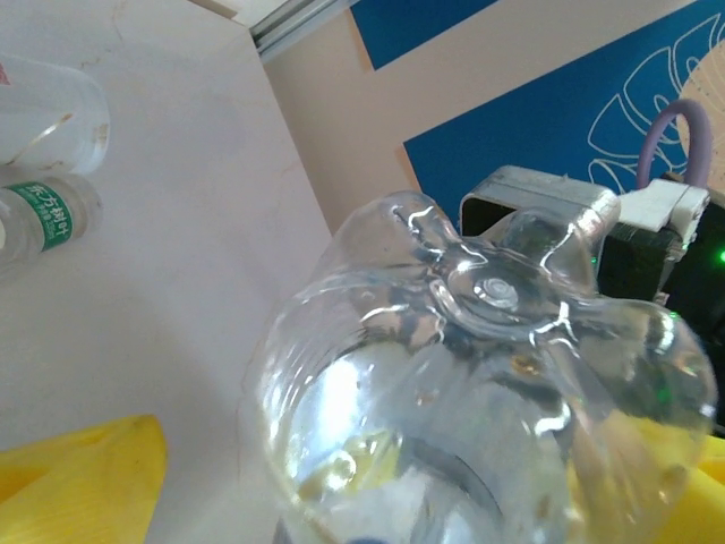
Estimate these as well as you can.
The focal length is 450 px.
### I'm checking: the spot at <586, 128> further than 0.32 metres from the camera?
Yes.

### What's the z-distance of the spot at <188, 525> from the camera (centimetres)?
31.3

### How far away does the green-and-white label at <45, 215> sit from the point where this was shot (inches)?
9.6

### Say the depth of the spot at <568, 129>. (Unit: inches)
22.4

